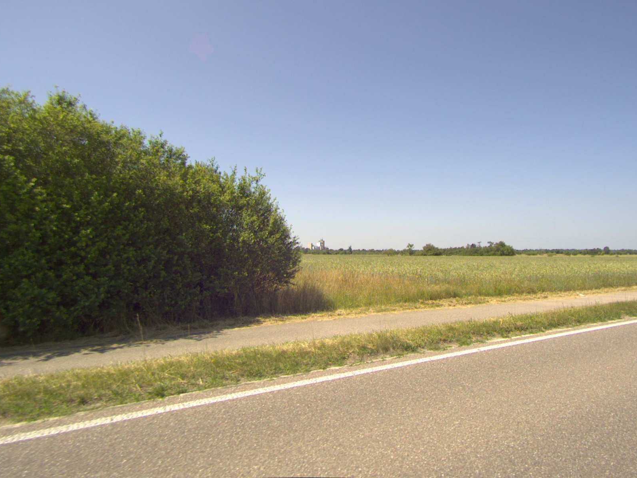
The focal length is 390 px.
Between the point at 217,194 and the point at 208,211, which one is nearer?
the point at 208,211

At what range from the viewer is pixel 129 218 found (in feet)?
29.8

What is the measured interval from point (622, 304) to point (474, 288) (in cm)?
727

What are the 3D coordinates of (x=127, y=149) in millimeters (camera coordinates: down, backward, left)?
(-2106, -9566, 4700)

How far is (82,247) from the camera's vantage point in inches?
339

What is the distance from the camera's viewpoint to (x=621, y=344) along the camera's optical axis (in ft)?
19.6

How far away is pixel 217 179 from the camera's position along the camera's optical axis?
12.4 m

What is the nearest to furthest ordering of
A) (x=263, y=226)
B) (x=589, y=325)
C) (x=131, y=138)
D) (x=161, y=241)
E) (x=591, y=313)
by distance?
(x=589, y=325)
(x=591, y=313)
(x=161, y=241)
(x=131, y=138)
(x=263, y=226)

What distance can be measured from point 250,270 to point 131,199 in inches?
155

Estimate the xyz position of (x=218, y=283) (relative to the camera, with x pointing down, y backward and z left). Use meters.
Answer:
(1.19, -10.81, 2.79)

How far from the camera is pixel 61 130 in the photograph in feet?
27.5

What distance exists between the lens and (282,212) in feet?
41.0

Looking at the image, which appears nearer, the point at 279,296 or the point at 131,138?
the point at 131,138

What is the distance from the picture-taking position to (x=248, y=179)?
42.5ft

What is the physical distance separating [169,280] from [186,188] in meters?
2.49

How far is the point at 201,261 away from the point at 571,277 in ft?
64.9

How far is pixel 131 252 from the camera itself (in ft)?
29.6

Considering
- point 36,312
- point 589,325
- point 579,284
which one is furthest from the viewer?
point 579,284

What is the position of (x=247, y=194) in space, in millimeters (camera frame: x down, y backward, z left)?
(-1364, -12485, 2294)

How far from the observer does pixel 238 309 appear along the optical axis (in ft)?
37.3

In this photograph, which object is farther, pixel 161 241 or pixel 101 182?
pixel 161 241

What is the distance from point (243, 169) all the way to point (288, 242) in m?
2.78

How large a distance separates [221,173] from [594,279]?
68.9 feet
